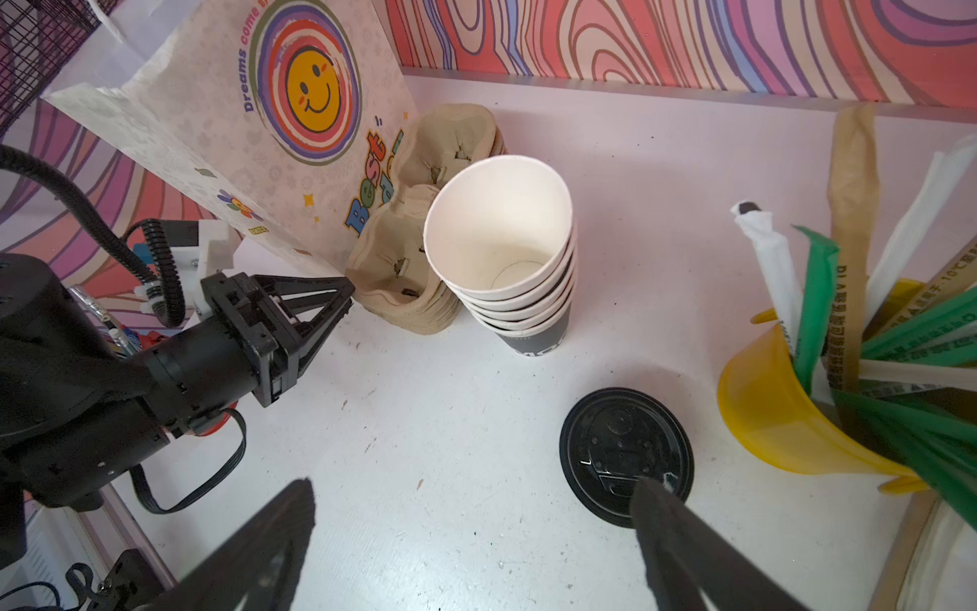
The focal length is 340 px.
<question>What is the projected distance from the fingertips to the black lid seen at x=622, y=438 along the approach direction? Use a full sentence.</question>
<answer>Counting only the direction the gripper points, the black lid seen at x=622, y=438 is ahead of the jaw tips by 138 millimetres.</answer>
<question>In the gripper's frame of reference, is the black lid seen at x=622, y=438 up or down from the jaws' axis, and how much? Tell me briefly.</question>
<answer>Shift 123 millimetres down.</answer>
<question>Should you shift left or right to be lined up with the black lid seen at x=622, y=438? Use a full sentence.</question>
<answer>Compared with the jaws, the black lid seen at x=622, y=438 is off to the right.</answer>
